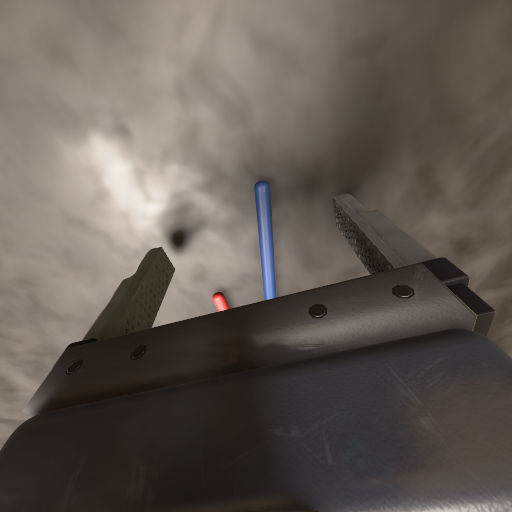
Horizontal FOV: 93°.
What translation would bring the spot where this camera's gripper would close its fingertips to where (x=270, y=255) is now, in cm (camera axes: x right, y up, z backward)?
(1.6, -1.3, -1.8)

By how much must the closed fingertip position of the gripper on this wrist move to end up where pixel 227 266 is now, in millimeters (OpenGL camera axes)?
(-17, -21, -31)

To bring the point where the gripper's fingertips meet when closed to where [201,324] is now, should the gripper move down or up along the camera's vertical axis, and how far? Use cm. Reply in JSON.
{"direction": "down", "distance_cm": 3.2}

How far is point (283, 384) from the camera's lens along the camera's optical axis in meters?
0.048

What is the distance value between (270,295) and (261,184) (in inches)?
3.52

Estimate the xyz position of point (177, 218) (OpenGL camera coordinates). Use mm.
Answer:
(-53, 25, -164)

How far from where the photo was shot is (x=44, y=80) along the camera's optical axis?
4.75 inches

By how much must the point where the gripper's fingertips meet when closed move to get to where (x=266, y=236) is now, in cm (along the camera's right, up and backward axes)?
(1.2, 0.0, -0.9)

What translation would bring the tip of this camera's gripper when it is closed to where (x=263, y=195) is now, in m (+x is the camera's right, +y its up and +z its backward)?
(0.010, 0.024, 0.007)

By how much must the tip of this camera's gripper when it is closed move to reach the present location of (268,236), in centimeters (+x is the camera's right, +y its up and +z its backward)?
(1.4, 0.0, -0.9)

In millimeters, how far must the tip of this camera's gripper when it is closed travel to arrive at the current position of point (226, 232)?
22

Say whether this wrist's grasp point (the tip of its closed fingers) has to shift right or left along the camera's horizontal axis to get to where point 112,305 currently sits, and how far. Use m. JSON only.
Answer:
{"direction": "left", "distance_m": 0.063}

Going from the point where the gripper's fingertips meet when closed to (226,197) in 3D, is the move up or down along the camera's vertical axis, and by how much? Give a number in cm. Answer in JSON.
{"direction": "up", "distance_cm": 2.5}

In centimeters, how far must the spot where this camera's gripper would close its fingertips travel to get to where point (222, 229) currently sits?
2.4

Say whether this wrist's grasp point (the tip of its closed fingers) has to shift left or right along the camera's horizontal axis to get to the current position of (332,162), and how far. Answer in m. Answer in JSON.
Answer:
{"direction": "right", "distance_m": 0.052}

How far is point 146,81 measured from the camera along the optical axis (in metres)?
0.122

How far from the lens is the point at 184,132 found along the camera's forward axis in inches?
5.34

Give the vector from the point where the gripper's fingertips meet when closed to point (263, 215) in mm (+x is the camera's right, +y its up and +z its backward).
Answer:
(10, 13, -1)
